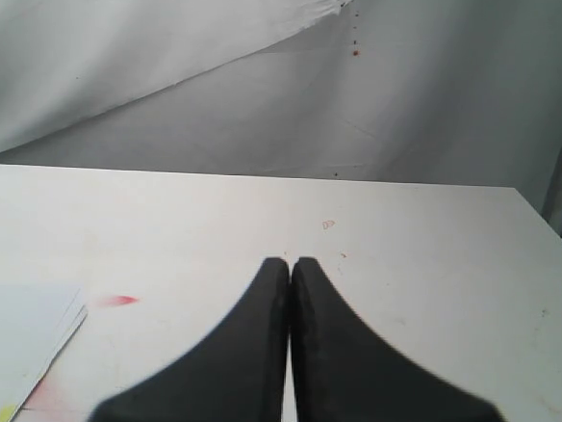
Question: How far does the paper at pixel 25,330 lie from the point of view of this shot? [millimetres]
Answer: 395mm

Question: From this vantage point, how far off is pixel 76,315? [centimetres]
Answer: 41.4cm

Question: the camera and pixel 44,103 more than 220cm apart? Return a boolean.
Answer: False

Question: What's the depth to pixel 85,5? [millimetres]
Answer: 819mm

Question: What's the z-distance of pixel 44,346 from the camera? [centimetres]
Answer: 38.1cm

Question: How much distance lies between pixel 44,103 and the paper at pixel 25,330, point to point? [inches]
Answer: 25.2in

